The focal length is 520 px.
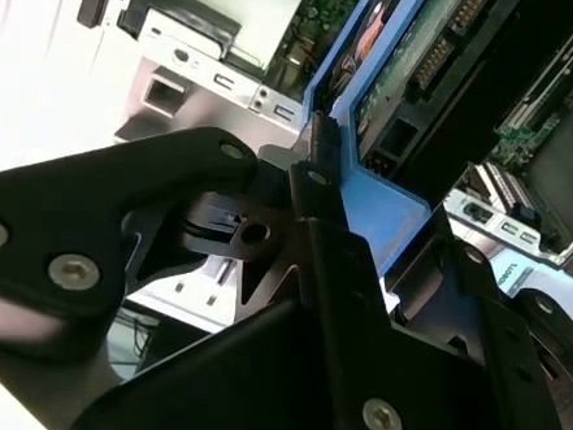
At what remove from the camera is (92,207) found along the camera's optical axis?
81mm

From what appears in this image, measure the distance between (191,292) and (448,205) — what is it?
1.211 ft

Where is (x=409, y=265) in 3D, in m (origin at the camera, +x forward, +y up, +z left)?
(0.134, -0.013, -0.033)

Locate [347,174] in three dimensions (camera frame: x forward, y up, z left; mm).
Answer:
(131, 10, -16)

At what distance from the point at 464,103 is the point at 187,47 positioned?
0.199 meters

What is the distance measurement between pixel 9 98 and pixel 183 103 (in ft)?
0.546

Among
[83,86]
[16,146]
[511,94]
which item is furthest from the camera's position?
[16,146]

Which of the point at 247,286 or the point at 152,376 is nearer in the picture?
the point at 152,376

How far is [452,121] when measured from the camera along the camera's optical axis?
126mm

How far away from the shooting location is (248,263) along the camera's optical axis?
111 millimetres

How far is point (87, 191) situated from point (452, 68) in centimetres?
8.7

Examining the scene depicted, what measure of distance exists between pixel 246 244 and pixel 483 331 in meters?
0.050

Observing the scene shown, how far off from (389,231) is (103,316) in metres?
0.085

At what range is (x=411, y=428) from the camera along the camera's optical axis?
0.065m

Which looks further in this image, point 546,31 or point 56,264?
point 546,31

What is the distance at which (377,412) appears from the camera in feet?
0.216

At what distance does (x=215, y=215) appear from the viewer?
0.343 ft

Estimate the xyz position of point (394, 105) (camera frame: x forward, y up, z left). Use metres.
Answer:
(0.131, 0.028, -0.028)

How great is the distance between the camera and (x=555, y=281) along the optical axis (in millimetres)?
514

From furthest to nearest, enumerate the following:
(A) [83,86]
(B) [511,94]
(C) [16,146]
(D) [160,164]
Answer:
(C) [16,146]
(A) [83,86]
(B) [511,94]
(D) [160,164]

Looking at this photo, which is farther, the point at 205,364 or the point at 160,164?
the point at 160,164

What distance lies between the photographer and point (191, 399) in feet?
0.210

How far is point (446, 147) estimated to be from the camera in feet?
0.423
